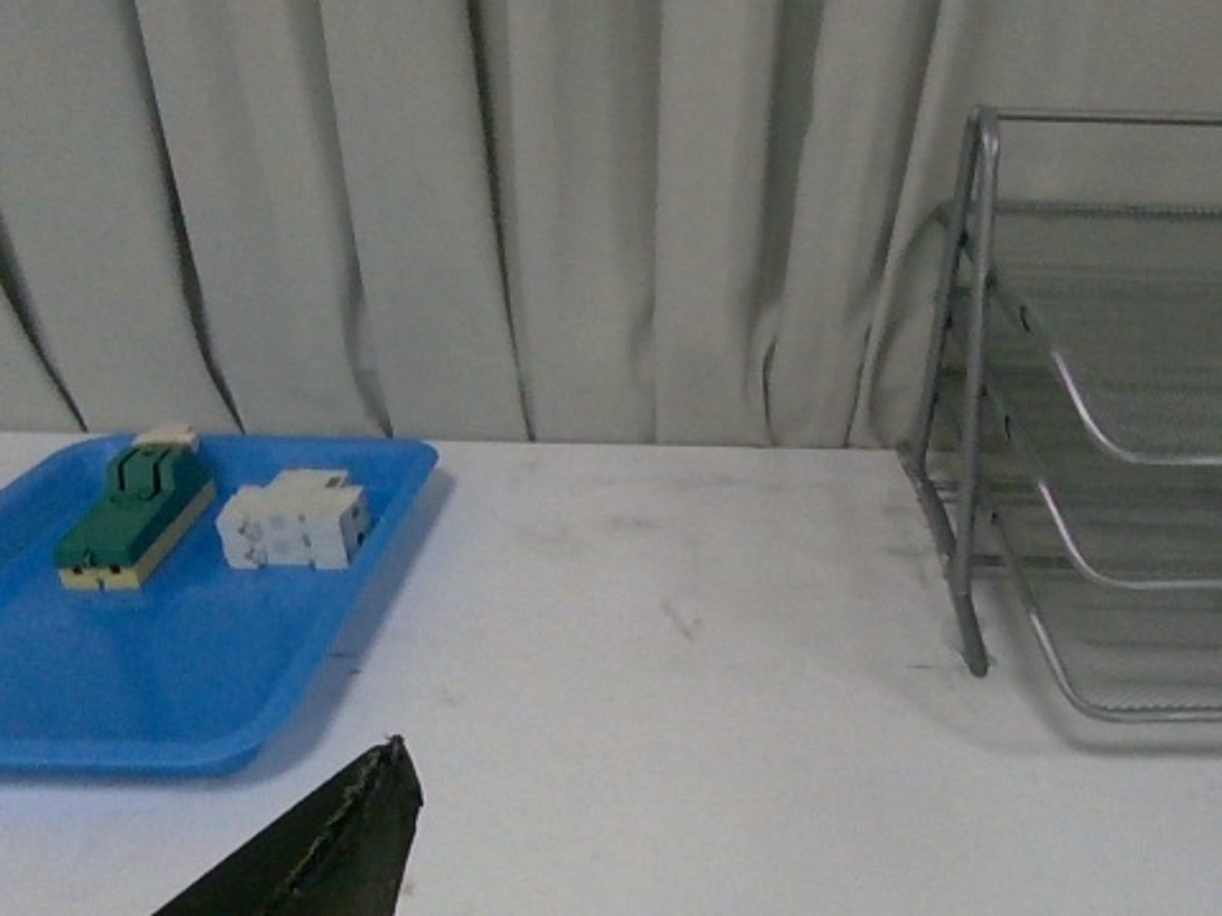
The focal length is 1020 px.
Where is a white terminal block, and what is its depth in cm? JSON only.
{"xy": [304, 519], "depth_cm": 58.6}
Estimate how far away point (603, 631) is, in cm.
56.2
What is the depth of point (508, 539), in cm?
64.6
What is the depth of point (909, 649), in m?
0.549
